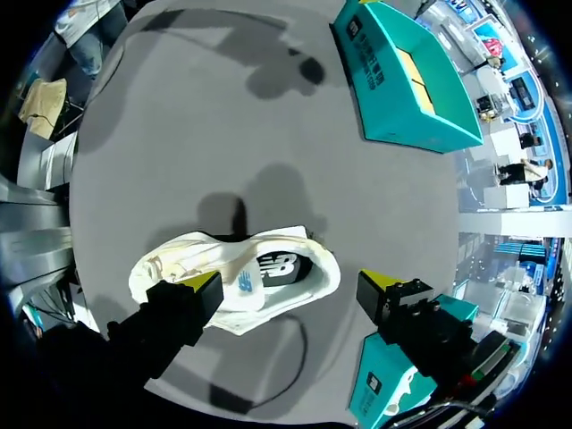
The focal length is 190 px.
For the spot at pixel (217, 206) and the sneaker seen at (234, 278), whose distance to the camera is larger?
spot at pixel (217, 206)
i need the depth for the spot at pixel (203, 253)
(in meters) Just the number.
0.195
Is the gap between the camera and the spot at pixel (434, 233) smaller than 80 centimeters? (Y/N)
Y
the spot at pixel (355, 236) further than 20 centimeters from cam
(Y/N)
Y
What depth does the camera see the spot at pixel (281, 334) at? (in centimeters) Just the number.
27.5
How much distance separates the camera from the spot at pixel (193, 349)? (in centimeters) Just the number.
23.8
